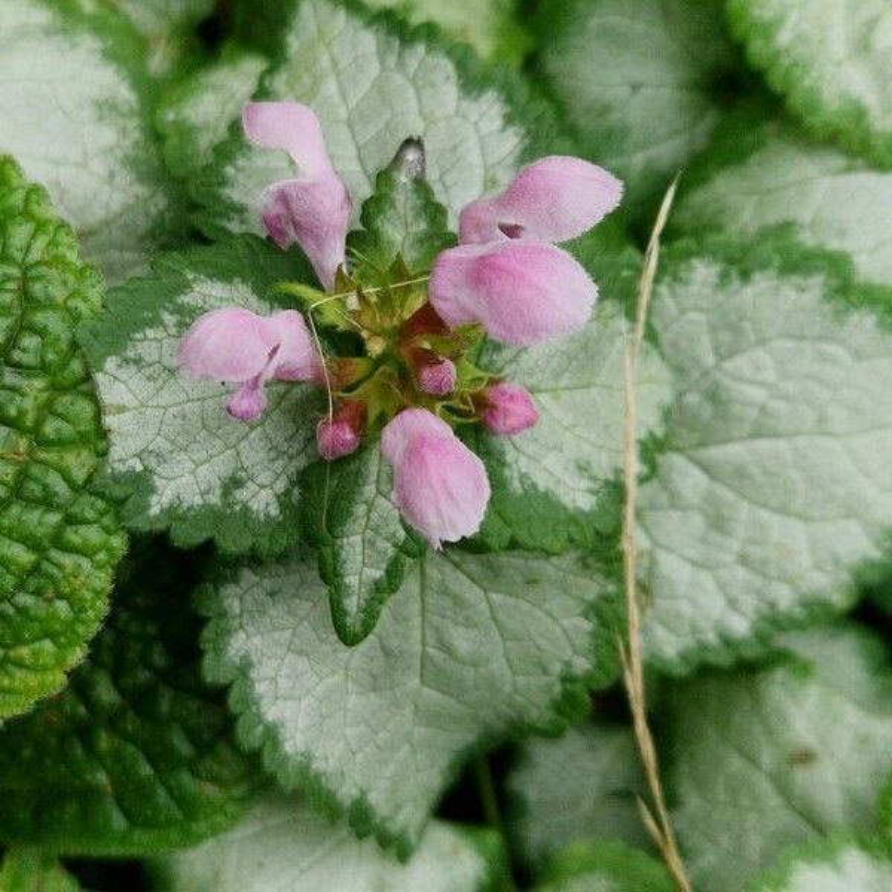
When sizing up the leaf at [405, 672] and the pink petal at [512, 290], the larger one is the leaf.
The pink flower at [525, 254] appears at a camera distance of 18 centimetres.
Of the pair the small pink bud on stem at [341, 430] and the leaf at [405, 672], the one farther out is the leaf.
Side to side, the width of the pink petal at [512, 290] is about 1 centimetre.
